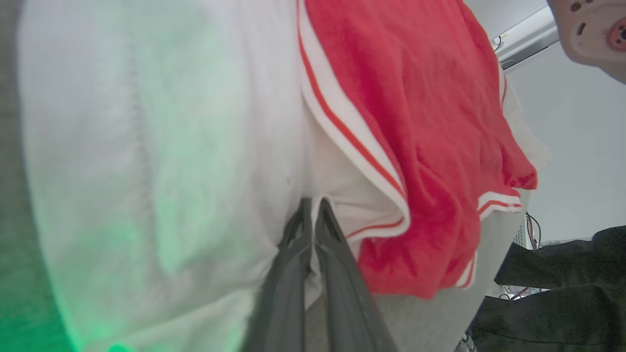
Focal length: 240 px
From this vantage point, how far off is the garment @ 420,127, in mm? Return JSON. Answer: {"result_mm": 141}
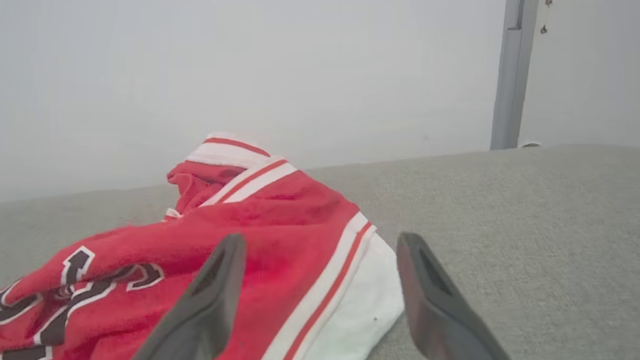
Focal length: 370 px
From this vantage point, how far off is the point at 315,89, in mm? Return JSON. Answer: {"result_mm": 518}
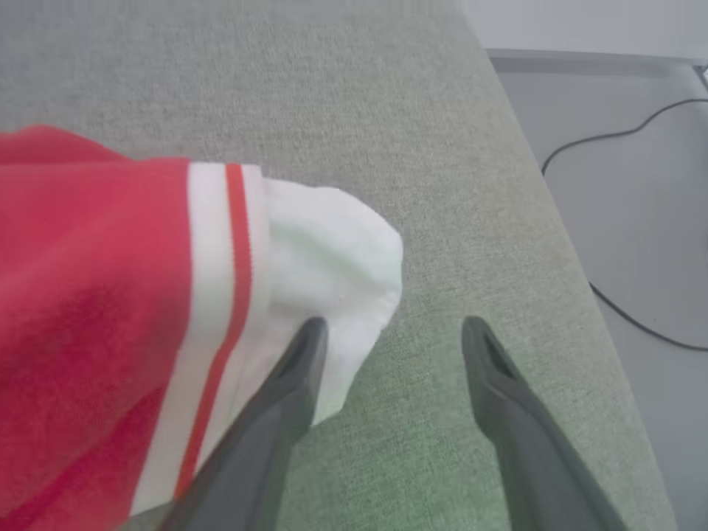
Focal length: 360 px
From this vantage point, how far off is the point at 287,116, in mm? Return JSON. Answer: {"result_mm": 200}
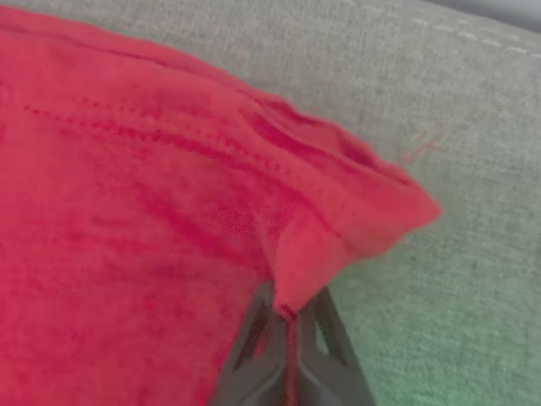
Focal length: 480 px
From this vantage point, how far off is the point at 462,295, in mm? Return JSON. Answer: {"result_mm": 141}
